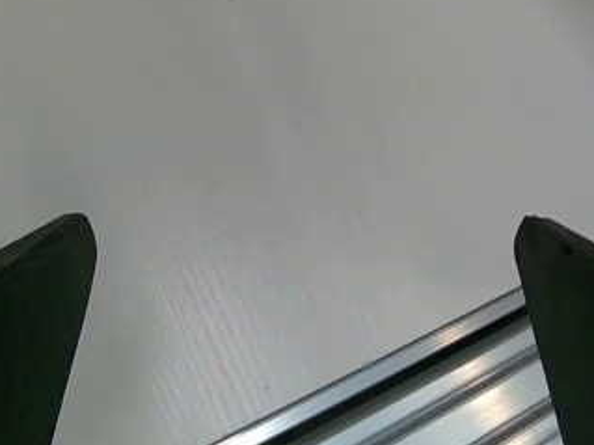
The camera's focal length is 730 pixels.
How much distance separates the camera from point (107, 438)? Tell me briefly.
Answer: Approximately 347 millimeters.
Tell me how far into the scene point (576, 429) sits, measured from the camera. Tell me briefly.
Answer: Somewhere near 123 millimeters.
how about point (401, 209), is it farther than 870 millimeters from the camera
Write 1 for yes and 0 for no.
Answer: 0
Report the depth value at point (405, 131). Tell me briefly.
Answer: Estimated at 421 millimeters.
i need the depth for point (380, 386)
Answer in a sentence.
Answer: It's 394 millimeters away.
